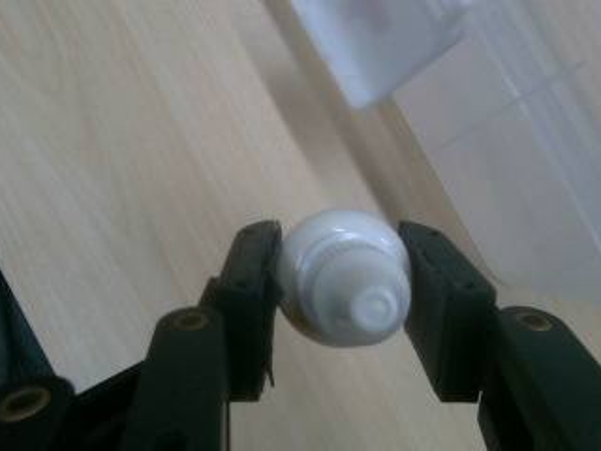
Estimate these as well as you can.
greater camera distance (point (119, 264), point (333, 331)):
Point (119, 264).
point-to-point distance point (374, 348)–point (241, 352):
15.2 cm.
measured distance point (119, 264) to point (314, 282):
15.5 cm.
viewer distance to point (123, 173):
20.4 cm.
